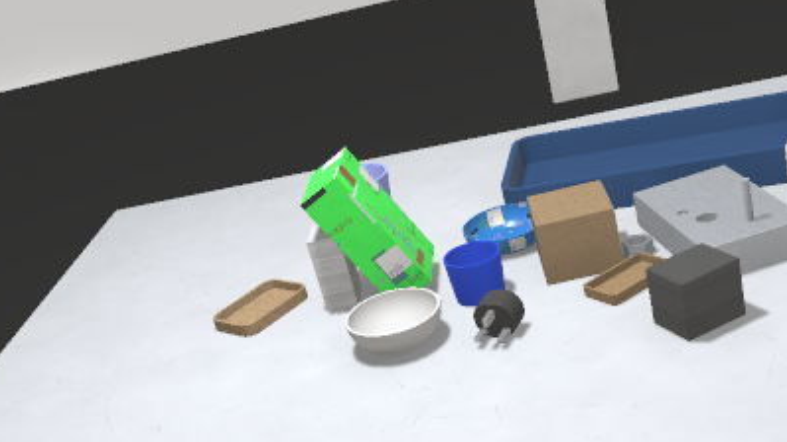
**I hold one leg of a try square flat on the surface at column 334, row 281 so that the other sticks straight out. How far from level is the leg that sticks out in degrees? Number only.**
0

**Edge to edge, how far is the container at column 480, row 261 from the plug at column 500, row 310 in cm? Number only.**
3.6

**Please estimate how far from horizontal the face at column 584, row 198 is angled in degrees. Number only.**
0

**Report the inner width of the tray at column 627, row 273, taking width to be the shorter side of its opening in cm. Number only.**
3.7

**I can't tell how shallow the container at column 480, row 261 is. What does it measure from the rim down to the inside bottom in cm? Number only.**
3.7

